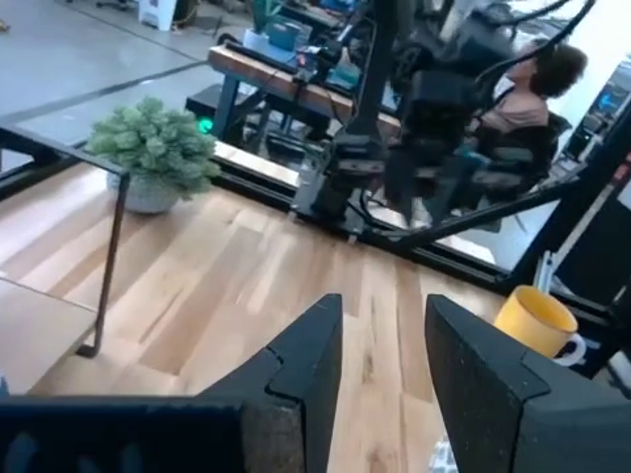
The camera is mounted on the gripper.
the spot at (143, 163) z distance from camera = 51.3 cm.
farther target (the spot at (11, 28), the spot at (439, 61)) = The spot at (11, 28).
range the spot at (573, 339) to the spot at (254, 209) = 50.4 cm.
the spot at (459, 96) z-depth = 38.6 cm.
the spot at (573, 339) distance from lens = 53.4 cm.
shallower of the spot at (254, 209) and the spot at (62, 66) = The spot at (254, 209).
